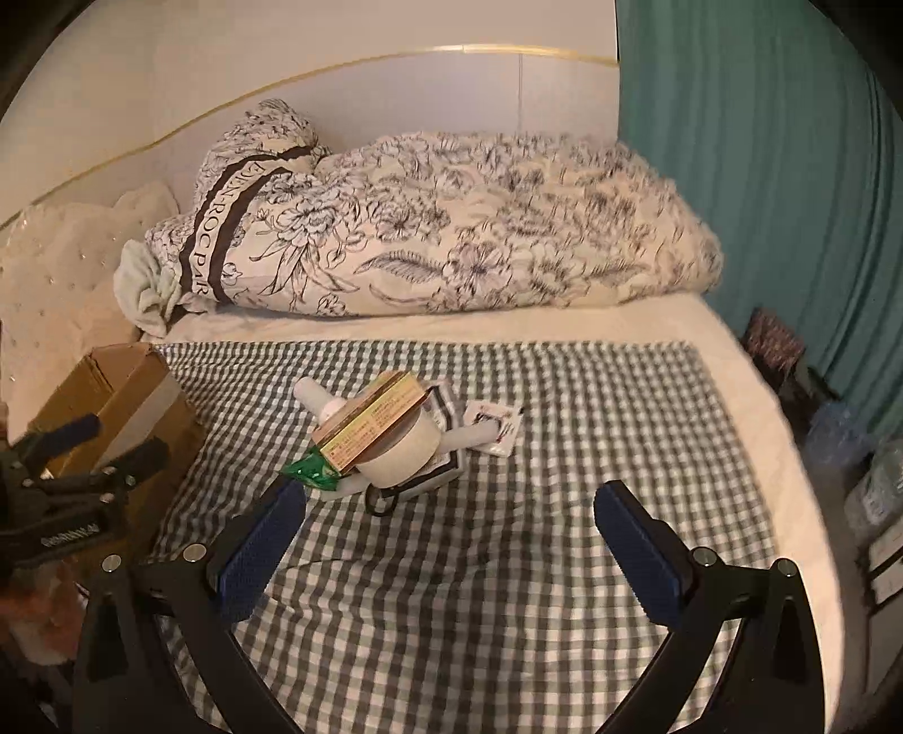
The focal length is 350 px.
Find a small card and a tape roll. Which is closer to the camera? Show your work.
Small card: pixel (478, 411), depth ≈ 38.8 cm
Tape roll: pixel (399, 454), depth ≈ 27.2 cm
Comparison: 27.2 < 38.8
Closer to the camera: tape roll
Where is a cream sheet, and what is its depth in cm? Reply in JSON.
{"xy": [682, 317], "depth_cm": 51.5}
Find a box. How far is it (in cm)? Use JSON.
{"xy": [155, 411], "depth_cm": 28.0}
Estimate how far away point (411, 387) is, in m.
0.30
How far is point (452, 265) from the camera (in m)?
0.51
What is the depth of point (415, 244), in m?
0.50
